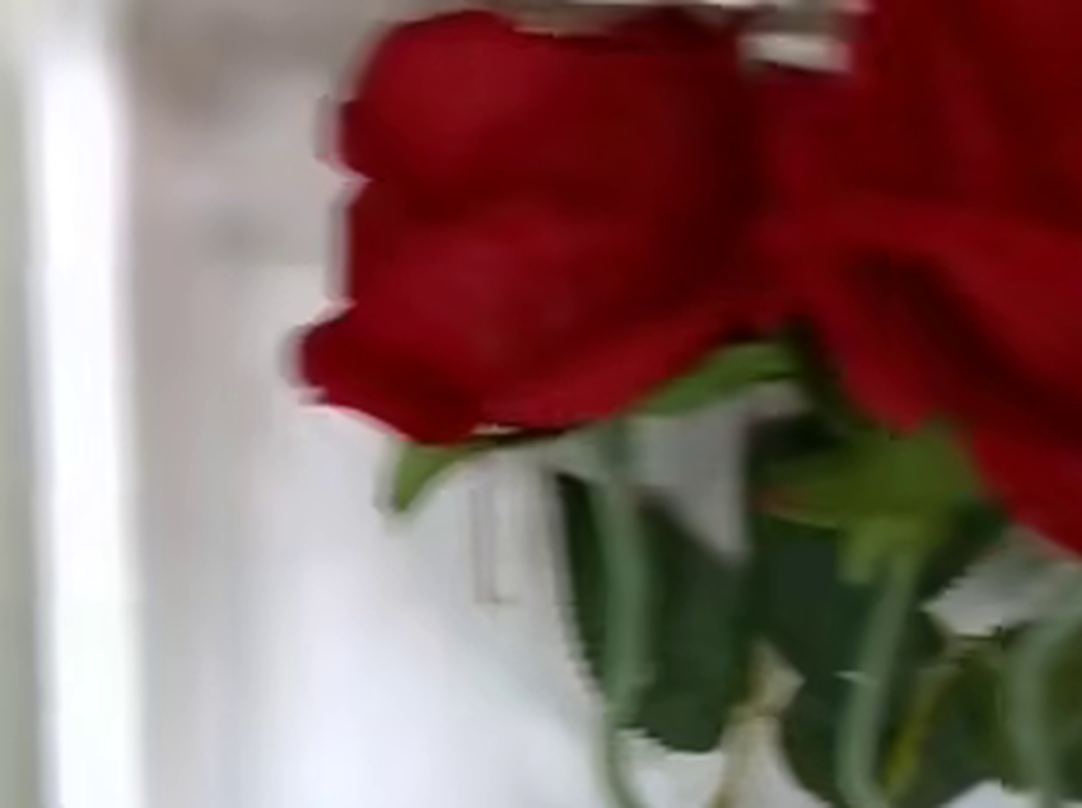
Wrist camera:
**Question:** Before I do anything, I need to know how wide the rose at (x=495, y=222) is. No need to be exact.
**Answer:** 59 mm

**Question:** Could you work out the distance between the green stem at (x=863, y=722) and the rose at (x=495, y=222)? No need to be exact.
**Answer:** 116 mm

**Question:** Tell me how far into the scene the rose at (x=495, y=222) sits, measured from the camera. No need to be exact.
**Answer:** 191 mm

